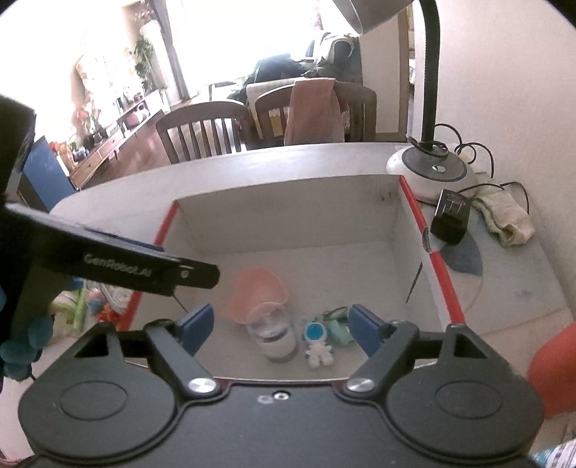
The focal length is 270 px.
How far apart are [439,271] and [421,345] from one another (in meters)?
0.138

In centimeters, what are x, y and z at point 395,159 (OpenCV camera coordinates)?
(20.4, -16.0, 44.1)

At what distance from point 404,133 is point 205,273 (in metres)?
2.265

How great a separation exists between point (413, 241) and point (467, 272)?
126 millimetres

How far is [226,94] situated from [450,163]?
8.177ft

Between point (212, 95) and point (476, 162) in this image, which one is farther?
point (212, 95)

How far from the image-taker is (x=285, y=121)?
96.8 centimetres

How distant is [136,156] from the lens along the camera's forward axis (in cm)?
291.0

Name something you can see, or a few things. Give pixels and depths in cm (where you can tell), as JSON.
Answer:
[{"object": "clear bottle", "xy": [275, 336]}, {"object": "box", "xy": [288, 201], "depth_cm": 31.3}, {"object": "small white-and-blue toy", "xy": [317, 340], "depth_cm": 25.3}]

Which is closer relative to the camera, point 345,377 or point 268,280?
point 345,377

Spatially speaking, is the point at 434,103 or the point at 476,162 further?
the point at 476,162

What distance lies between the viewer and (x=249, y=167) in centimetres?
53.8

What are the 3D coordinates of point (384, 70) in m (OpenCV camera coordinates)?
(0.725, -1.263, 1.517)

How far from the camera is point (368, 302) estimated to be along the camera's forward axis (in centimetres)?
29.4

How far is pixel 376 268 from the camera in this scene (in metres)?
0.323

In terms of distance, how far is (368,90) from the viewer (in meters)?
0.790

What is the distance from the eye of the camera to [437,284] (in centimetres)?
18.8

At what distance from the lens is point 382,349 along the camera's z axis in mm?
73
